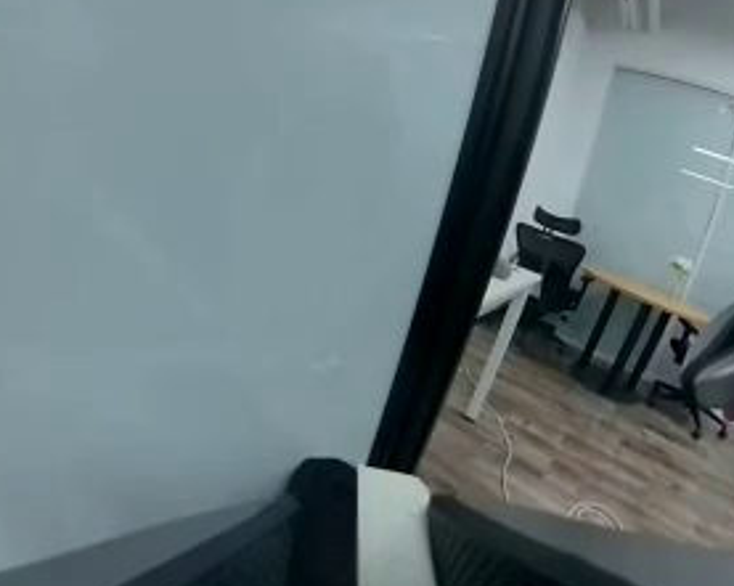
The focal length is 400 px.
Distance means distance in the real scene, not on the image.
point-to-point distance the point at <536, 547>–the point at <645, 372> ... 338 centimetres
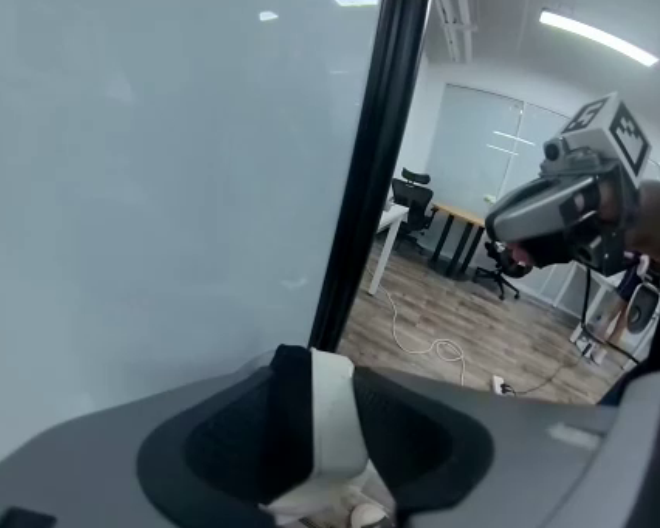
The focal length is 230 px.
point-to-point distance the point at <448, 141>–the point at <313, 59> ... 338 centimetres
